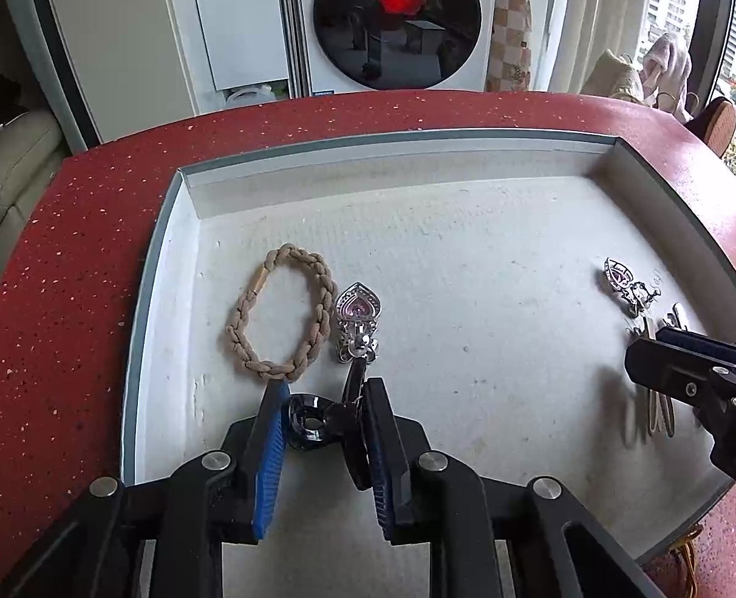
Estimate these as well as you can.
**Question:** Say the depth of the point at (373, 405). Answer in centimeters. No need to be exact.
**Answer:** Somewhere near 11 cm.

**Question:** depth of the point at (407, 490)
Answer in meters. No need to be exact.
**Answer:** Looks like 0.07 m.

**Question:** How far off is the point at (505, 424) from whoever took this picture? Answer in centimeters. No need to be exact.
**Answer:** Roughly 13 cm.

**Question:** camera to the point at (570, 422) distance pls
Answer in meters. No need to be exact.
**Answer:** Somewhere near 0.13 m.

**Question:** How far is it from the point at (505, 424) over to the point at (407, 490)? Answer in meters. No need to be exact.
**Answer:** Around 0.07 m, point to point.

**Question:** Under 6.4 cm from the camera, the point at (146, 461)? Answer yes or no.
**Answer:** No.

